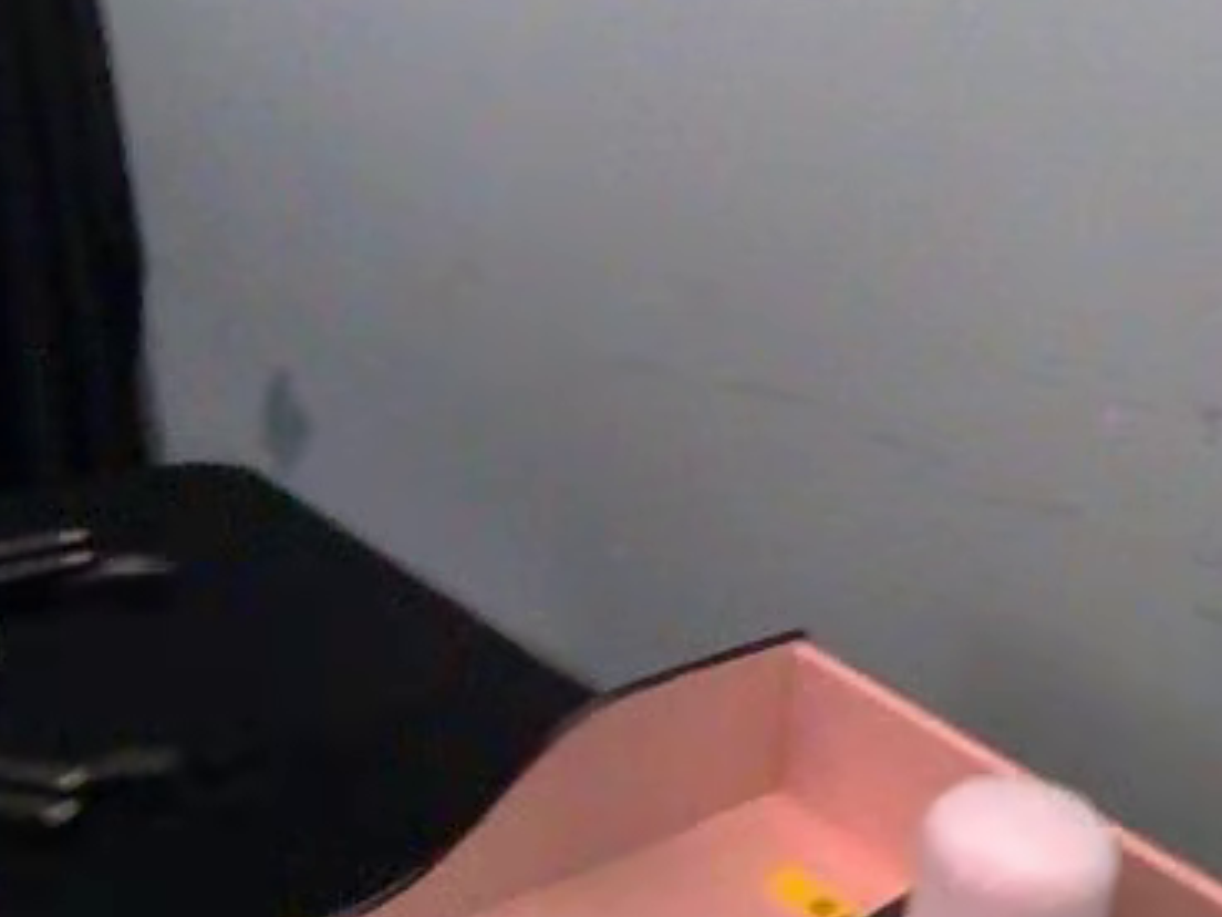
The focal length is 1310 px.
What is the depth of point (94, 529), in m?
0.76
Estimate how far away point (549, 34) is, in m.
0.55
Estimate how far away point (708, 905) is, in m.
0.37
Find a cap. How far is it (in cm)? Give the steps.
Position in the image: (1021, 862)
Edges: (917, 869), (1109, 905)
Apparent size = √((1109 − 917)² + (905 − 869)²) = 195 px
True size ≈ 3.4 cm
Distance from the camera = focal length × true size ÷ apparent size = 1310 × 3.4 ÷ 195 = 22.8 cm
